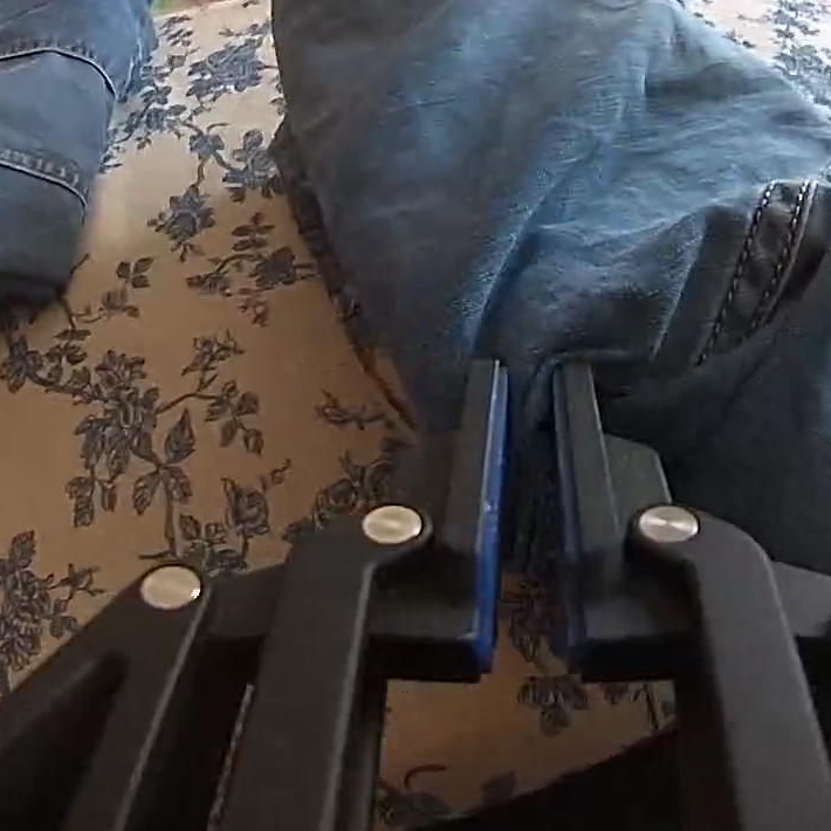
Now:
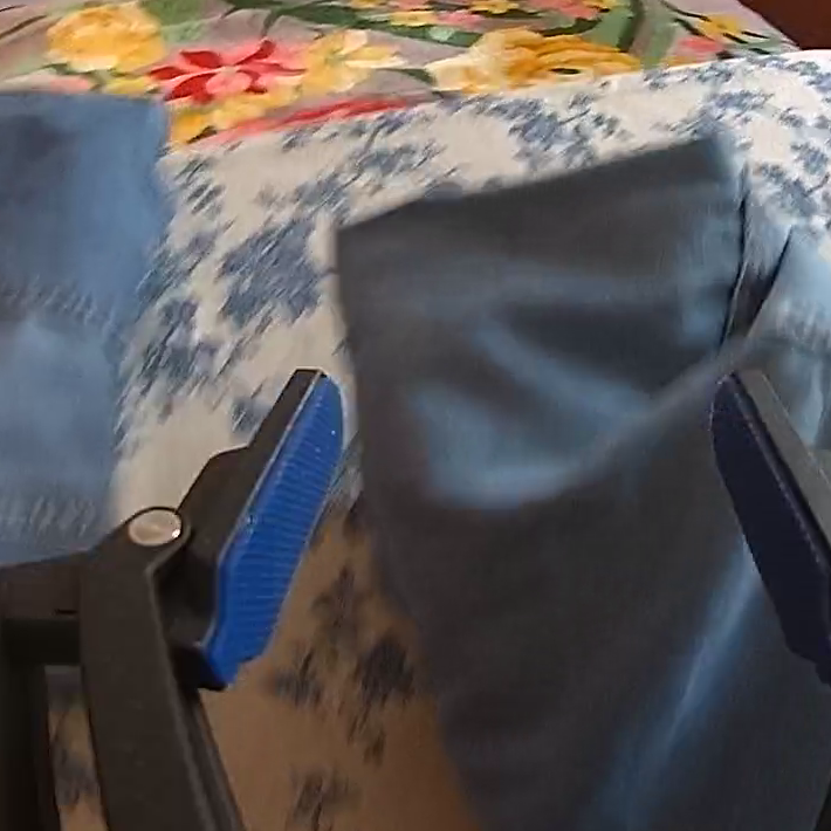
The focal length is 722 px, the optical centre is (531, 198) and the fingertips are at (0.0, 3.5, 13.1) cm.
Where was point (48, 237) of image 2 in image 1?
[67, 17]
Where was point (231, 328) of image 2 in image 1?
[193, 99]
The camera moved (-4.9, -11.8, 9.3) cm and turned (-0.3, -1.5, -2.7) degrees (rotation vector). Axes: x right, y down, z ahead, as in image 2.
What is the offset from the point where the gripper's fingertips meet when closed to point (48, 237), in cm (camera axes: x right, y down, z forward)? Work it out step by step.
Match in image 1: (67, 17)
Lens distortion: too large to triangulate
Depth by eye ≈ 21.7 cm
Right of the camera ≈ -17.4 cm
Down from the camera ≈ 1.4 cm
Offset = (right, down, depth) − fingertips = (-17.4, 1.4, 21.7) − (0.0, 3.5, 13.1) = (-17.4, -2.1, 8.6) cm
Would the fingertips close on that exact spot? no
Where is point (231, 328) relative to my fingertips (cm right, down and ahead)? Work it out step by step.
Match in image 1: (193, 99)
Lens distortion: too large to triangulate
Depth by eye ≈ 27.5 cm
Right of the camera ≈ -12.3 cm
Down from the camera ≈ 5.4 cm
Offset = (right, down, depth) − fingertips = (-12.3, 5.4, 27.5) − (0.0, 3.5, 13.1) = (-12.3, 1.9, 14.4) cm
Would the fingertips close on that exact spot? no
